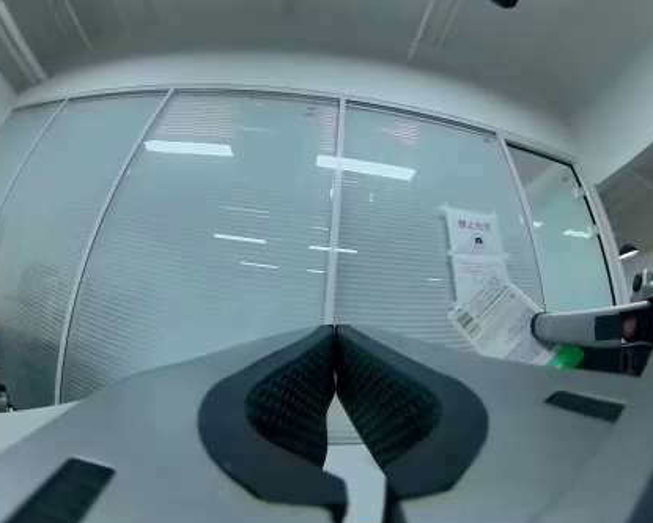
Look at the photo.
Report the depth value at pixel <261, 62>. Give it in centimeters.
138.7
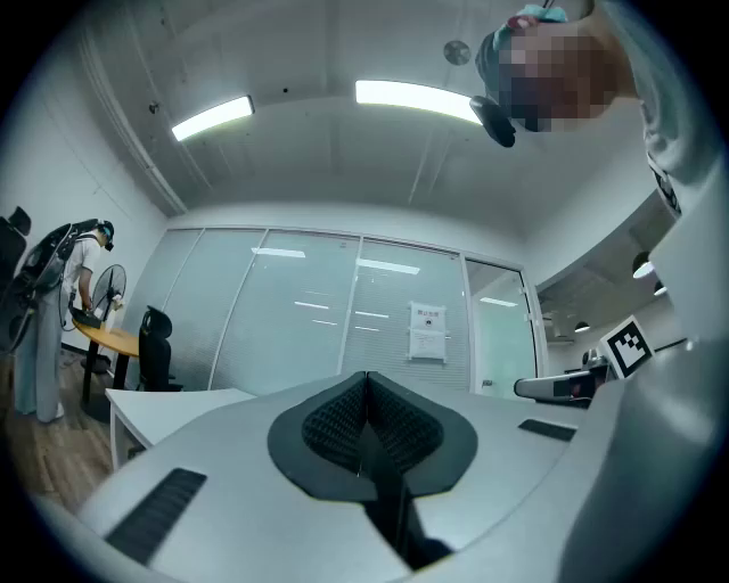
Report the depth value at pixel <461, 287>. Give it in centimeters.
177.7
